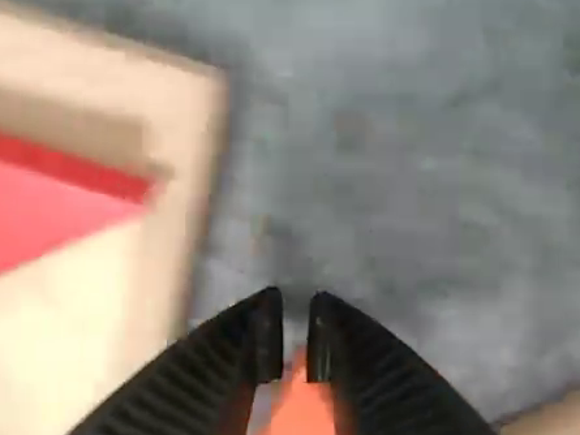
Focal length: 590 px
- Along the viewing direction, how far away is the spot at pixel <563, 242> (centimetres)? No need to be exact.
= 11
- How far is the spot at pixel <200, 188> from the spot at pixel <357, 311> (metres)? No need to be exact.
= 0.04
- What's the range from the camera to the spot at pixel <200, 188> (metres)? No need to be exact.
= 0.11
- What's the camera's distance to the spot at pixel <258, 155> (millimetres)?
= 111
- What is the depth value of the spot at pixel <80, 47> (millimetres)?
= 96
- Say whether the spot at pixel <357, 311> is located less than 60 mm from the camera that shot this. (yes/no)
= no
